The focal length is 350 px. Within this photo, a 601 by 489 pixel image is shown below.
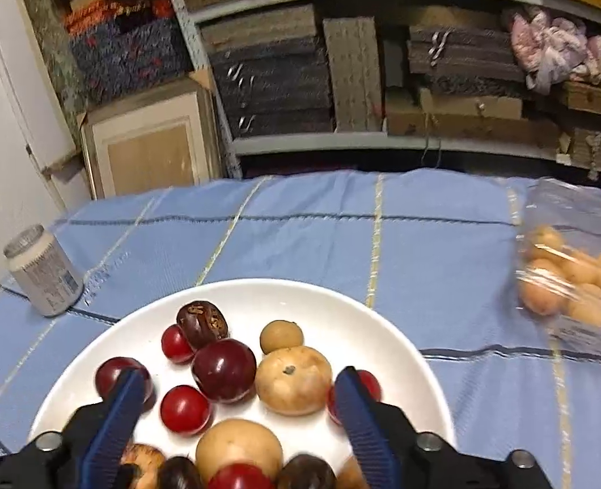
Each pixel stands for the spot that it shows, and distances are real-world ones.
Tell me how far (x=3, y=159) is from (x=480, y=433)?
4.979 feet

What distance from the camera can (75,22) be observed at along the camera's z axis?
1.062 m

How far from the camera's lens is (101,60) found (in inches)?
45.70

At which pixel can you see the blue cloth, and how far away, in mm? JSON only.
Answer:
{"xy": [301, 230], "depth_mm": 361}

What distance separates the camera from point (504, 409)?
0.176 m

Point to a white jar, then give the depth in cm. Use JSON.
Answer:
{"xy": [46, 272], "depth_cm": 28.4}

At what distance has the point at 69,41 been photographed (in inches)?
43.71

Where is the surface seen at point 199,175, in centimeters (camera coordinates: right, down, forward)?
(-34.8, -24.8, 117.8)

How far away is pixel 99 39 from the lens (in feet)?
3.623

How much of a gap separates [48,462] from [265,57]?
120.6 cm

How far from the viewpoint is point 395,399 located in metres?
0.180

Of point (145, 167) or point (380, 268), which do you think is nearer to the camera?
point (380, 268)

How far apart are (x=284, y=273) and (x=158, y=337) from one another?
126 mm

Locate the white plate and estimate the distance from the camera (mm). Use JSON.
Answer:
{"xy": [382, 350], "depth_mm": 199}

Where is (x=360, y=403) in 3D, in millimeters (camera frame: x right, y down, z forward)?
(20, 47, 96)

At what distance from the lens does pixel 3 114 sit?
35.75 inches

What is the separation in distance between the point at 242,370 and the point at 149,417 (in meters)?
0.081

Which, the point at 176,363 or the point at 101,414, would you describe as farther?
the point at 176,363

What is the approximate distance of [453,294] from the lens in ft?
0.858

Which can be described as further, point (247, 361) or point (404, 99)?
point (404, 99)
